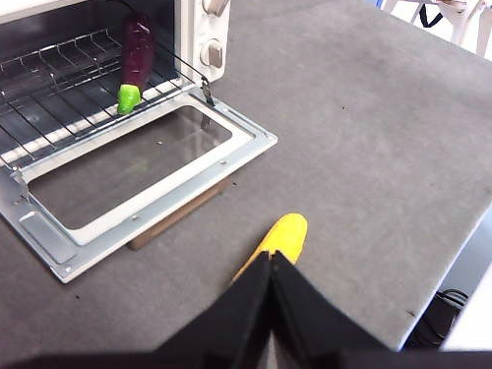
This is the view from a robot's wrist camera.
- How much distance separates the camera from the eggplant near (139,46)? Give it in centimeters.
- 54.6 cm
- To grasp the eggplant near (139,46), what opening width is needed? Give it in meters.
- 0.034 m
